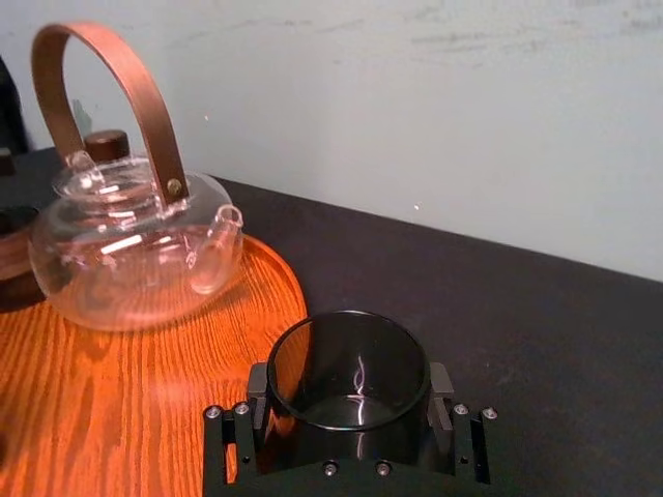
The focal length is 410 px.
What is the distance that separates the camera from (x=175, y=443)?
19.9 cm

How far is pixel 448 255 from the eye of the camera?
1.106 ft

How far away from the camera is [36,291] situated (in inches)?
12.15

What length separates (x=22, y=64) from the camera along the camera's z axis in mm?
736

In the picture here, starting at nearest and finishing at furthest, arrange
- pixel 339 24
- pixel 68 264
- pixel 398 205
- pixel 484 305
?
1. pixel 68 264
2. pixel 484 305
3. pixel 339 24
4. pixel 398 205

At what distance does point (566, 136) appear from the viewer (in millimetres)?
293

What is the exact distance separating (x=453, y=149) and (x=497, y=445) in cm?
26.0

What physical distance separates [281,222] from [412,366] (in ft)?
0.867

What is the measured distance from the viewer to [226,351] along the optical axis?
0.252 metres

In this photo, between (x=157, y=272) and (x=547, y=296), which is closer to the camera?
(x=157, y=272)

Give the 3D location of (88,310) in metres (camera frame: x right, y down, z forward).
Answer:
(-0.156, 0.035, 0.258)

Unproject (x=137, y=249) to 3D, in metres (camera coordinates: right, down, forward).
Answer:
(-0.120, -0.004, 0.247)

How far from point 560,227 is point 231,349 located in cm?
26.6

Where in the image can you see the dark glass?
[346,384]

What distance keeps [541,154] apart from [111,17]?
1.826 ft

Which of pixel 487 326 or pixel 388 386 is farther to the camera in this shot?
pixel 487 326

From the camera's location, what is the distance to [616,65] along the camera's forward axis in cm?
26.0

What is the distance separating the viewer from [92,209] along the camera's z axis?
9.84 inches
